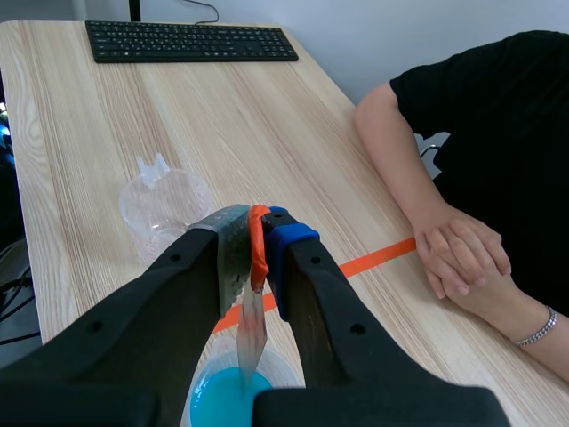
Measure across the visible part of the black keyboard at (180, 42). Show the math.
Real size ≈ 41.0 cm
Endpoints: (90, 42), (288, 42)
Apparent size = 288 - 90 = 198 px
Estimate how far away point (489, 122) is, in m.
0.54
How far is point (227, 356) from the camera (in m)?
0.35
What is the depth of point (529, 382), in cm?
44.0
